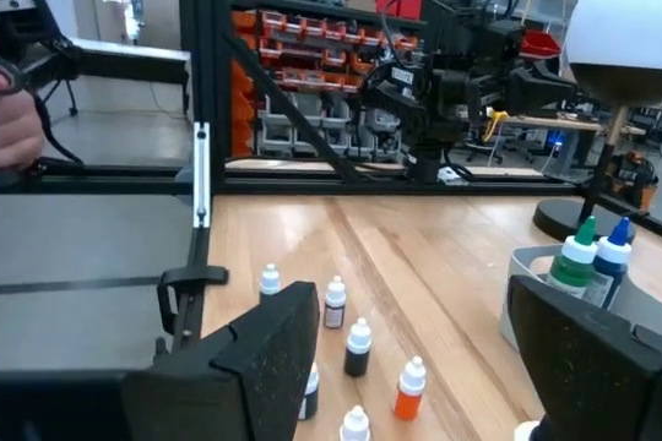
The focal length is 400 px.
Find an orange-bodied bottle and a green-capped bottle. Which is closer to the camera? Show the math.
Orange-bodied bottle: at (414, 374), depth: about 26.7 cm
Green-capped bottle: at (569, 276), depth: about 35.8 cm
Depths: 26.7 < 35.8
Closer: orange-bodied bottle
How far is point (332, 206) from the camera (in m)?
0.618
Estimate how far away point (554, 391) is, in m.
0.085
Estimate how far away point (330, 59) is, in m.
2.123
